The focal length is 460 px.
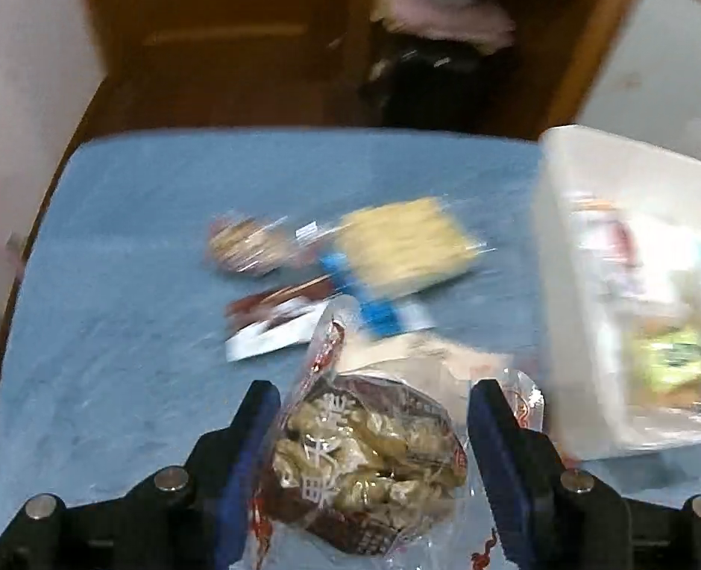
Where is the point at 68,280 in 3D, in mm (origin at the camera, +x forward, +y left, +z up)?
(318, 226, 3)

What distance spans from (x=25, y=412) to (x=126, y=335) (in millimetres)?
103

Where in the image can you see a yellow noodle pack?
[408, 241]

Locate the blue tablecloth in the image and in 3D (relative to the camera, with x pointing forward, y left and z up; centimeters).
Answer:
(132, 368), at (29.1, 15.2, -5.8)

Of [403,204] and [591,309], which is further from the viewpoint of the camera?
[403,204]

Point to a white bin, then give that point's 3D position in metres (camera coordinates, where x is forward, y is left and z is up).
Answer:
(557, 293), at (0.282, -0.137, -0.006)

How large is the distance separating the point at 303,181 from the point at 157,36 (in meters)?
1.277

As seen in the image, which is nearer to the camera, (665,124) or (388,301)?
(388,301)

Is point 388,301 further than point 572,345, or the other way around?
point 388,301

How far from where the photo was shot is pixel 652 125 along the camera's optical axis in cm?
80.7

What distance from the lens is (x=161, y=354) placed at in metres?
0.298

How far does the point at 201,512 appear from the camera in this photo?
0.228ft

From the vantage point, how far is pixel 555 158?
29.5cm

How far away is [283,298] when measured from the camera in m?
0.309

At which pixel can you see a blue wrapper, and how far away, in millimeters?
[378,308], 303 millimeters

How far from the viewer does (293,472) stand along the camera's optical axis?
0.094 m

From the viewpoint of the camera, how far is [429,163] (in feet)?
1.309

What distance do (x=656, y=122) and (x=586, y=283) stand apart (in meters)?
0.842

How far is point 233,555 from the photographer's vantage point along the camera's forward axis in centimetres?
7.2

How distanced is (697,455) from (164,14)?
1.599m

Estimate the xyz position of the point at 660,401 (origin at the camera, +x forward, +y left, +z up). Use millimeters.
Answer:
(249, -206, -80)
